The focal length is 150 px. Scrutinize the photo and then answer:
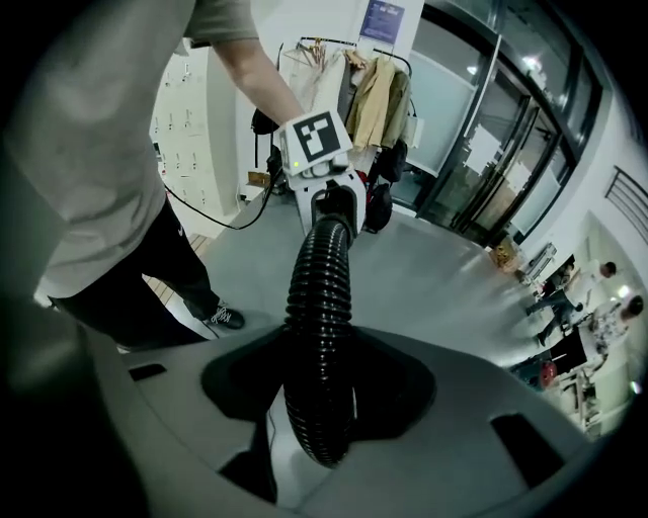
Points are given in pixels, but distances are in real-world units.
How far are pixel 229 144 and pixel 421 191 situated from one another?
101.70 inches

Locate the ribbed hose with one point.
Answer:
(320, 293)

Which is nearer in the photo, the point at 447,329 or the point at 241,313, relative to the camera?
the point at 241,313

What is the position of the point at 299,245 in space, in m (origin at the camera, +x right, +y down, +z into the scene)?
(-0.176, -0.059, 1.266)

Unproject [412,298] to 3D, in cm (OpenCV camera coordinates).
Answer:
(75.6, 38.3, 111.9)

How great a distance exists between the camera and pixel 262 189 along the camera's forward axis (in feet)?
5.813

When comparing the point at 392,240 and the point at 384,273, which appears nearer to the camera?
the point at 384,273

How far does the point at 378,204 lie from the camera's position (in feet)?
4.621

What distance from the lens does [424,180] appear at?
1781 millimetres

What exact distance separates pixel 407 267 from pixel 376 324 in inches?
28.07

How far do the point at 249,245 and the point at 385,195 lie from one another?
51.10 inches

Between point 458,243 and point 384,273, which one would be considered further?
point 458,243

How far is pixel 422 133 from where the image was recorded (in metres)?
1.326

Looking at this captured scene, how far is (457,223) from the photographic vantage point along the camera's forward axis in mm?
2004

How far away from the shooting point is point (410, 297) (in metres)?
1.122

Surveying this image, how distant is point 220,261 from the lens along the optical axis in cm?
100.7

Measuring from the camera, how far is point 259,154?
5.114ft

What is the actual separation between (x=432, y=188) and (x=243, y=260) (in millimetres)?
2378
